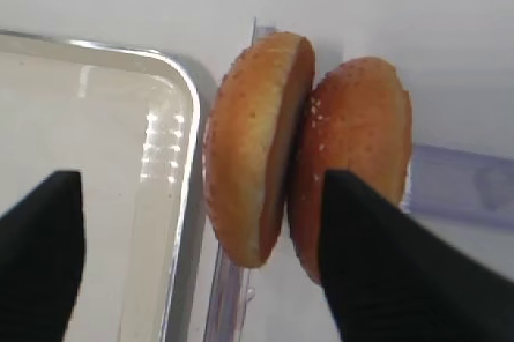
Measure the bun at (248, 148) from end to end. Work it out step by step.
Real span ≈ 8.2 cm
Edge pixels: (226, 253), (274, 33)
Apparent span = √((274 − 226)² + (253 − 33)²) = 225 px
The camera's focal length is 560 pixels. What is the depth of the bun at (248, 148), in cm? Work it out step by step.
Depth = focal length × real span / apparent span = 560 × 8.2 / 225 = 20.4 cm
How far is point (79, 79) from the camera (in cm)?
31.0
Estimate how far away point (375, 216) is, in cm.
9.5
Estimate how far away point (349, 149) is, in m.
0.195
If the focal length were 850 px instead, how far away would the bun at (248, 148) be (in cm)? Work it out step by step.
Depth = focal length × real span / apparent span = 850 × 8.2 / 225 = 31.0 cm
